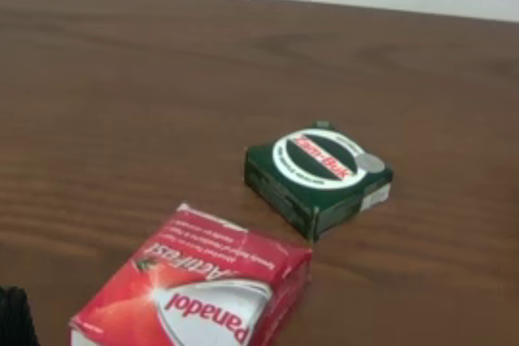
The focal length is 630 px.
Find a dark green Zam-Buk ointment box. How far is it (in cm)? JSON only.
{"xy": [318, 177], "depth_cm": 34.7}
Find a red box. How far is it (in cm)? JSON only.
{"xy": [177, 325], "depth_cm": 24.6}
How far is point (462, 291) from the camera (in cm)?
32.3
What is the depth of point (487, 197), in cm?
39.1
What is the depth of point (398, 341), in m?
0.294
